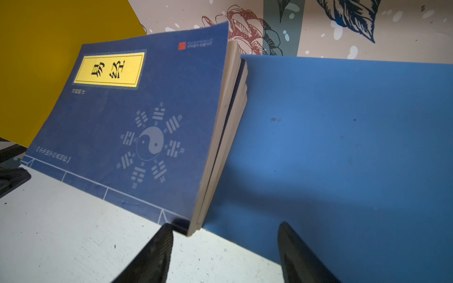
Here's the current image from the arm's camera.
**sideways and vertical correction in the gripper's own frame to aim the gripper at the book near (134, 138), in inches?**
It's 2.9in left and 1.2in up in the gripper's frame.

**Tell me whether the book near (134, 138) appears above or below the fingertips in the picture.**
The book near (134, 138) appears above the fingertips in the picture.

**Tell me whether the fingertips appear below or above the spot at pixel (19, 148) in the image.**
The fingertips appear below the spot at pixel (19, 148) in the image.

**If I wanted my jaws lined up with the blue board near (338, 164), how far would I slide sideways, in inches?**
Best guess: 3.6in right.

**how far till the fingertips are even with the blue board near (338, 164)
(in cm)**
4.2cm forward.

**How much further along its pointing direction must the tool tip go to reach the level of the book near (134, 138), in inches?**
That'd be 2.2in.

